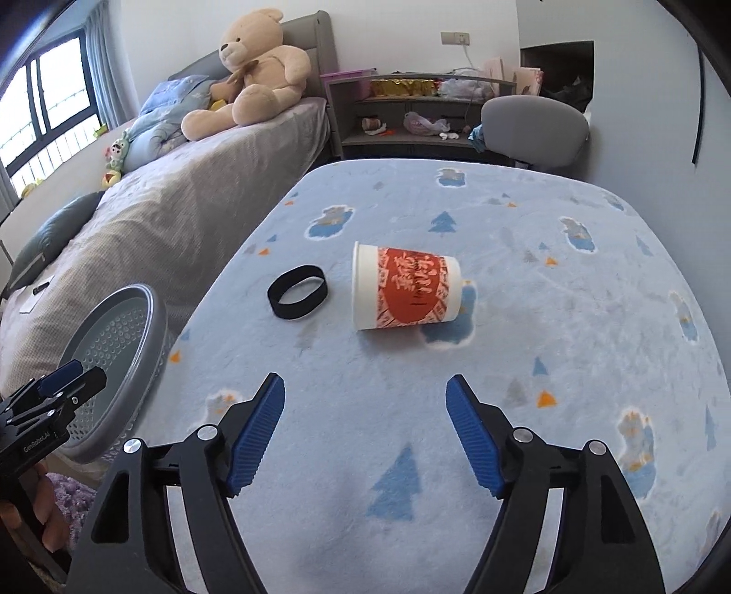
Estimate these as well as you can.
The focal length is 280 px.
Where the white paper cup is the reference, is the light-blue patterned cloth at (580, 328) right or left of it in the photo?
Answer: right
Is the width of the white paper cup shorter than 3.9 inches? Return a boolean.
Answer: true
